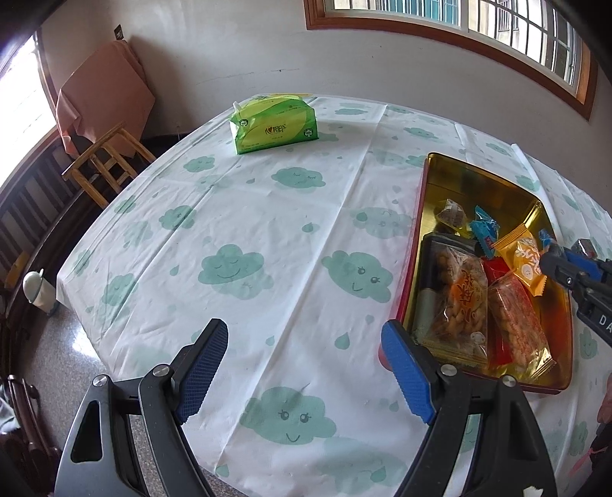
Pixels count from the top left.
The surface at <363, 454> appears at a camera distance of 12 cm.
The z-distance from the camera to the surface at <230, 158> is 34 cm.
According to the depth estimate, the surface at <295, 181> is 28 cm from the camera.
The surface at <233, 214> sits 26 cm from the camera.
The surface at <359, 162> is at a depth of 30 cm.
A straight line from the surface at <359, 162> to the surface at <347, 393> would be 28 cm long.
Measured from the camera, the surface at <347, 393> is 15 cm away.
